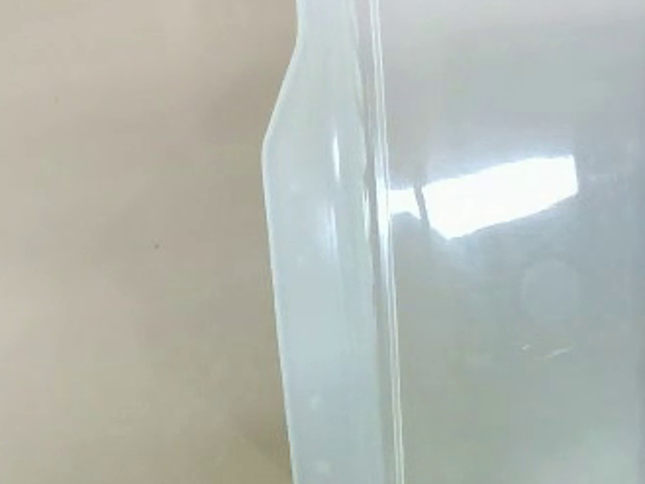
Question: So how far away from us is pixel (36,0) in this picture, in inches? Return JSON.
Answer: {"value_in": 7.6}

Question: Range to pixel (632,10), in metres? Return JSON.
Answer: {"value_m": 0.165}

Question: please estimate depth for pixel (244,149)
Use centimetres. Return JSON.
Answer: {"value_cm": 19.4}

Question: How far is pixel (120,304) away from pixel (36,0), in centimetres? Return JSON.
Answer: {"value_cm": 9.5}

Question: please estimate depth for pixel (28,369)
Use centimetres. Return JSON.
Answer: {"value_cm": 21.2}

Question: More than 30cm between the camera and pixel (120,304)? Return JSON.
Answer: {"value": false}

